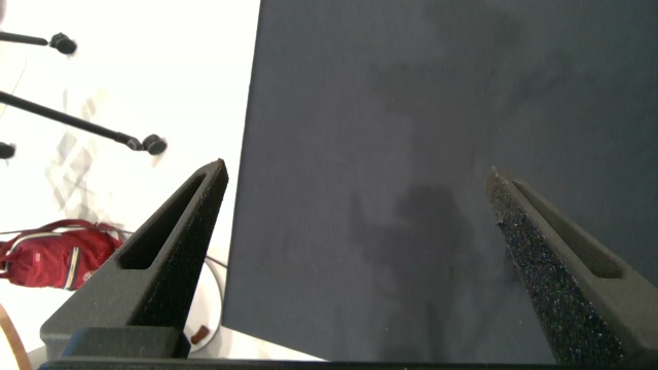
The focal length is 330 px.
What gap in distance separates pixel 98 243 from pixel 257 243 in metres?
1.44

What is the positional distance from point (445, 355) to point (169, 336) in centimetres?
38.1

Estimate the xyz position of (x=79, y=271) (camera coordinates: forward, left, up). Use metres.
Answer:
(1.458, 1.100, -0.385)

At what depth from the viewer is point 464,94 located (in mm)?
363

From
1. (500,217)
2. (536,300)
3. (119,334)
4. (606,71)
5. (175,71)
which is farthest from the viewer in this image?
(175,71)

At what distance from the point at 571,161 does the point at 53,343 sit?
0.41 metres

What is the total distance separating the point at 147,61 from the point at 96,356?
5.419ft

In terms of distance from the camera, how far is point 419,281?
1.250ft

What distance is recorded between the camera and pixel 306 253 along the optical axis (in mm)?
420

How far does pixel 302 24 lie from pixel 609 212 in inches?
15.58

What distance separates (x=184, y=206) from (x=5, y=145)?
2.33 metres

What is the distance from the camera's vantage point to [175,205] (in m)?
0.10

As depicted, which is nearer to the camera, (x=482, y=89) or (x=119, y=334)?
(x=119, y=334)

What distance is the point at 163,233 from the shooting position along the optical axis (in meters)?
0.09

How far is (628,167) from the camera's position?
0.32 metres

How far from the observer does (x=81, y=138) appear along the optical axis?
156.9cm

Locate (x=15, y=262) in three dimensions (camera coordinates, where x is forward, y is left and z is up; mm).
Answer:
(1382, 1307, -326)

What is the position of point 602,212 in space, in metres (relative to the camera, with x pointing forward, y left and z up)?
(0.327, -0.271, -0.027)

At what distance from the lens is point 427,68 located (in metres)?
0.37

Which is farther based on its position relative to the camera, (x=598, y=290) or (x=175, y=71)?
(x=175, y=71)

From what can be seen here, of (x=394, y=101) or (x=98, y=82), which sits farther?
(x=98, y=82)

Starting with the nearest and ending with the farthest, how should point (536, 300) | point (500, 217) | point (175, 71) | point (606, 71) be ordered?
point (536, 300) < point (500, 217) < point (606, 71) < point (175, 71)

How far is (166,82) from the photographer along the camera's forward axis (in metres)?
1.40
